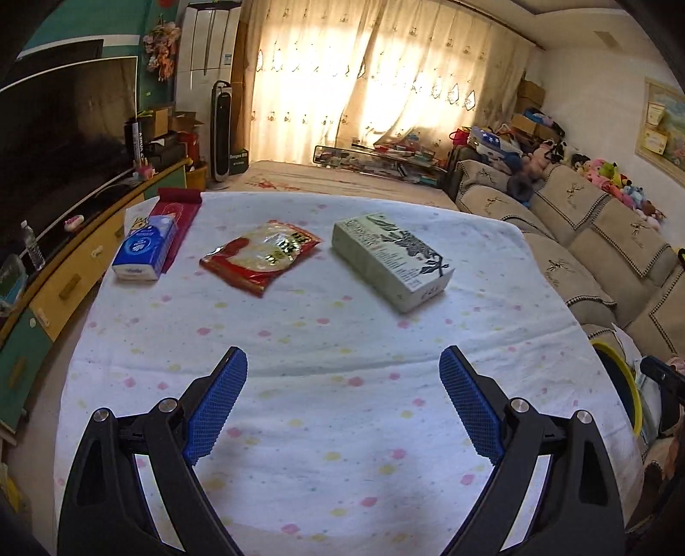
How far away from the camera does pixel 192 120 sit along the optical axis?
156.5 cm

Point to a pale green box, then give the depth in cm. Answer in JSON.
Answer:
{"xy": [392, 261], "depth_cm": 23.9}

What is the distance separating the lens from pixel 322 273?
0.847ft

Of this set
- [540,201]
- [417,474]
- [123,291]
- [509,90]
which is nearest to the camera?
[417,474]

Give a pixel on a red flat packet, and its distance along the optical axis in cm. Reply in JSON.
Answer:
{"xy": [180, 218], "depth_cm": 26.7}

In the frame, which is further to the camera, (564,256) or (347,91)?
(347,91)

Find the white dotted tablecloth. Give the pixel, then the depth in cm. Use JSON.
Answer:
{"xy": [326, 377], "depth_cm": 17.6}

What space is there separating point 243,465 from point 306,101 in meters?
2.76

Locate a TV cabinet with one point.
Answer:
[77,274]

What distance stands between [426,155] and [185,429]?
8.957 ft

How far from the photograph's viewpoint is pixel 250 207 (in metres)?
0.31

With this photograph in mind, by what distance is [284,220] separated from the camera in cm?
30.7

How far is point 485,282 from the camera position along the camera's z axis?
11.58 inches

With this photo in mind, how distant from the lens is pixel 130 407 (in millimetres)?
122

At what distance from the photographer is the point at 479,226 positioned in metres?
0.38

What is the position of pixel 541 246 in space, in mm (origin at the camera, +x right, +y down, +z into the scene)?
(1069, -190, 1095)

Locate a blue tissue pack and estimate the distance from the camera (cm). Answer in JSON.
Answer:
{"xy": [144, 248], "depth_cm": 20.3}

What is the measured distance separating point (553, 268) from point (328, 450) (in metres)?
1.33

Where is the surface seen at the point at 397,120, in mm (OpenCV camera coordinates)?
(574, -1616, 2257)

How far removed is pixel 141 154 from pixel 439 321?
75.61 inches

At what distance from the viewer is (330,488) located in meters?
0.12

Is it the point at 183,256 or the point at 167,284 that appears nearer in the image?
the point at 167,284

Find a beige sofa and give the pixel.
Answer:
(600, 240)
